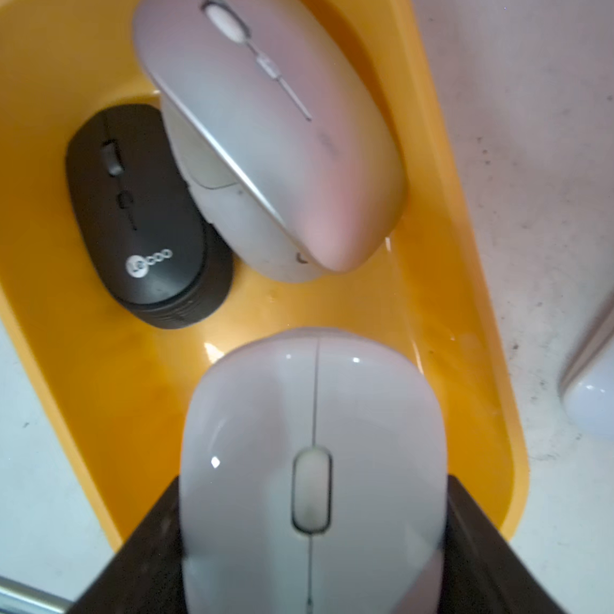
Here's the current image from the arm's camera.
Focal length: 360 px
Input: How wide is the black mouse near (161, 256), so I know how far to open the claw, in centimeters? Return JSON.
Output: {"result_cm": 5.5}
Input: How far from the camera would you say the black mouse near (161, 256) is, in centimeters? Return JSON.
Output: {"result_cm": 16.1}
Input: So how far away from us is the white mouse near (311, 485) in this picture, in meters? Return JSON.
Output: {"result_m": 0.067}
